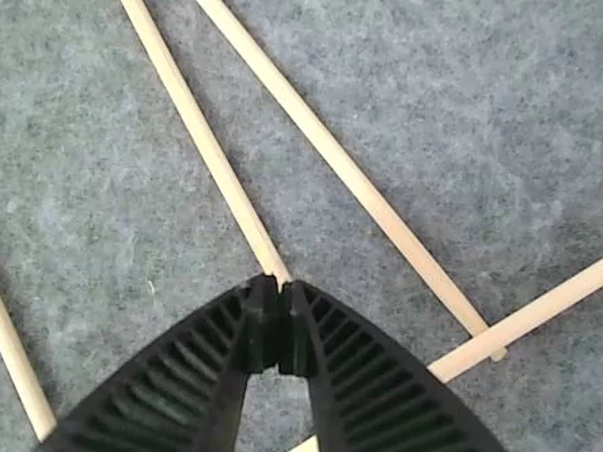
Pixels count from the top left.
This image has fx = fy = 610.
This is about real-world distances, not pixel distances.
| the spot at (387, 269) to the spot at (515, 405) dist | 1.8 inches. |
| range to the spot at (565, 441) | 6.1 inches. |
| direct distance the spot at (565, 441)–the spot at (174, 405) | 4.2 inches. |
| depth at the spot at (174, 405) | 3.7 inches. |
| the spot at (387, 269) z-depth | 6.4 inches. |
| measured depth of the spot at (515, 405) | 6.1 inches. |
| farther-by the spot at (16, 424) vs the spot at (425, 407) | 3.1 inches. |
